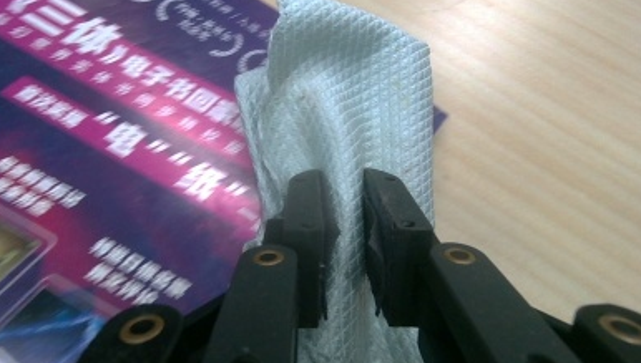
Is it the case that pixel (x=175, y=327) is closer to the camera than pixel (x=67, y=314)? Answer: yes
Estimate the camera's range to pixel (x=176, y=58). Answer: ~13.6 cm
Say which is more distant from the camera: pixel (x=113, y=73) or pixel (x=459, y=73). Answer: pixel (x=459, y=73)
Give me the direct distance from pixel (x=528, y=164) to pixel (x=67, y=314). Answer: ~16.3 cm
